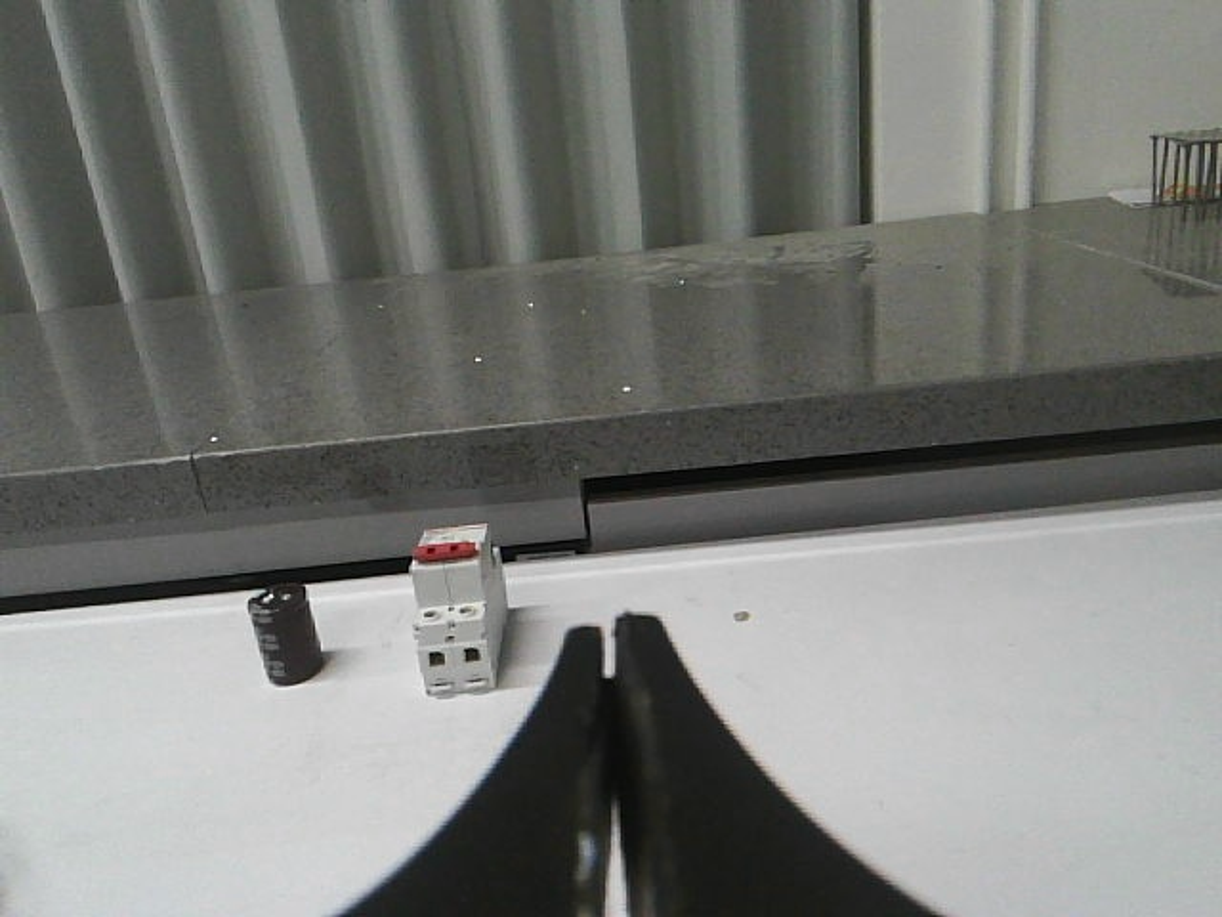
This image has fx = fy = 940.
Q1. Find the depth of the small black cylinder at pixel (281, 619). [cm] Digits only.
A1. 48.4

